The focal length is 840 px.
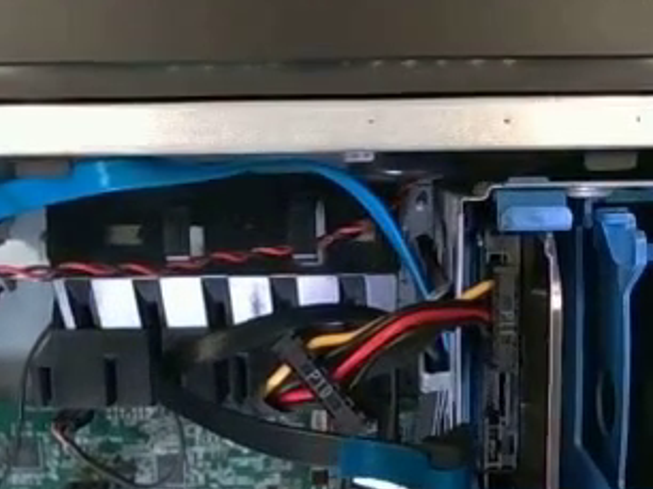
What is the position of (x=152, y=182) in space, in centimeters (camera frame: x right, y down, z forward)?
(-3.8, -1.4, 19.3)

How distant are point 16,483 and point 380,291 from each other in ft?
0.645

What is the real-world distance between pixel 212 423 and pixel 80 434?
0.186 m

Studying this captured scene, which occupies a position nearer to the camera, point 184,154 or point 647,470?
point 184,154

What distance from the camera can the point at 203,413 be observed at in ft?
0.622

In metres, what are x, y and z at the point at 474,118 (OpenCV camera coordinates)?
(0.032, -0.027, 0.177)

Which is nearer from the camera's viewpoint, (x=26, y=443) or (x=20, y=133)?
(x=20, y=133)

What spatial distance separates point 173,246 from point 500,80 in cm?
11.3

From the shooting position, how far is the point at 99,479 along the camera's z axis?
0.352 m

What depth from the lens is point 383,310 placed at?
25.6cm

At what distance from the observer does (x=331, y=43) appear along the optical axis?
17.7cm

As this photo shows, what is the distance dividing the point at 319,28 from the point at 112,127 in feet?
0.159

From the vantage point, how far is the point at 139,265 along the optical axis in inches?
9.91

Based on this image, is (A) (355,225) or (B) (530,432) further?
(A) (355,225)

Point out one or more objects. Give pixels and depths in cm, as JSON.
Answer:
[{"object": "disk", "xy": [523, 332], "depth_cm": 19.8}]

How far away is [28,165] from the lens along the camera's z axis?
0.194 m

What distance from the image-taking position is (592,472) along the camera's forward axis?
0.212m

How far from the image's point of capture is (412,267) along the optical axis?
24.3 cm
